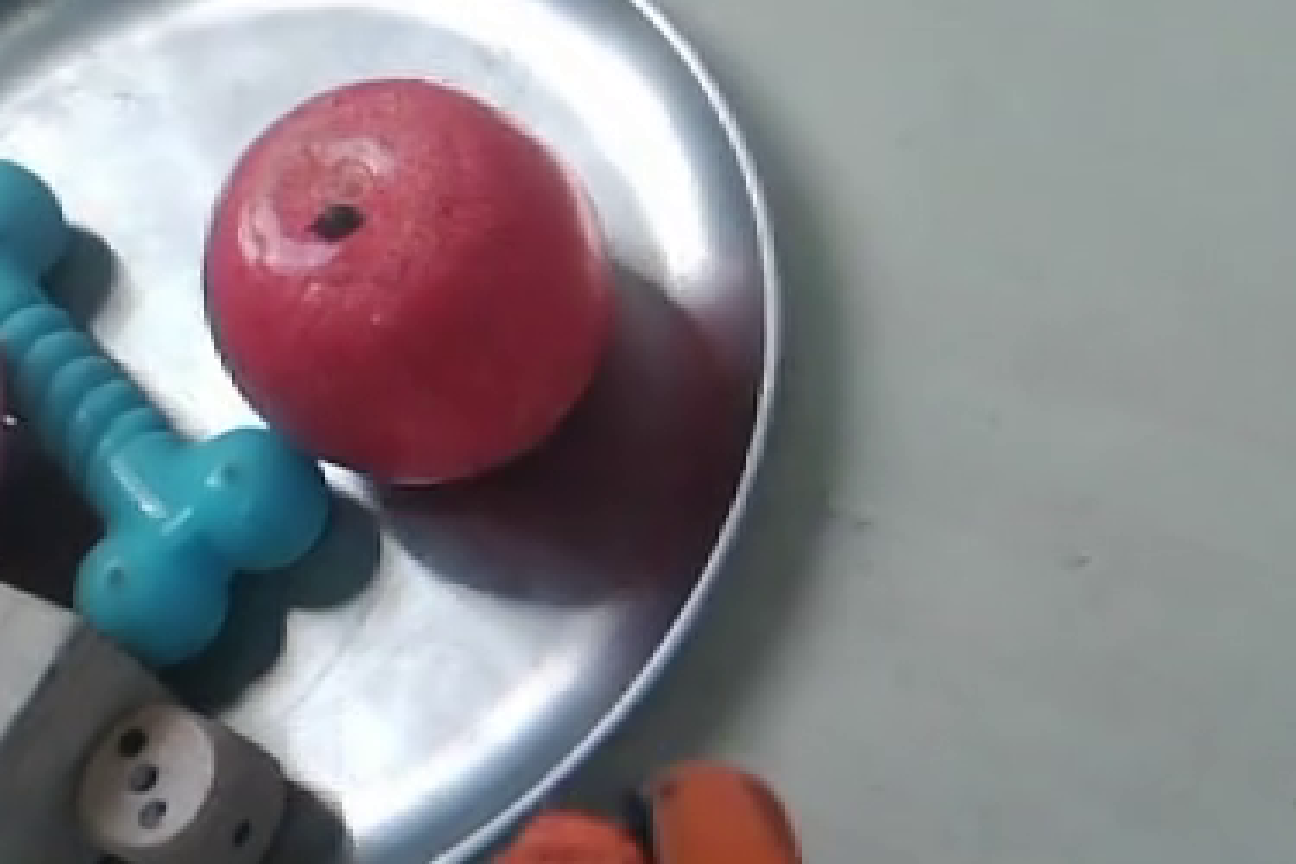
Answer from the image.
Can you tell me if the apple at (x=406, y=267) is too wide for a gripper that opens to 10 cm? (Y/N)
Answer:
N
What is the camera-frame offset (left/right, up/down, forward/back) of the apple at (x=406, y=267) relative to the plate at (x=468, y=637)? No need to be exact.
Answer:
Left: 1 cm, up: 7 cm and back: 4 cm
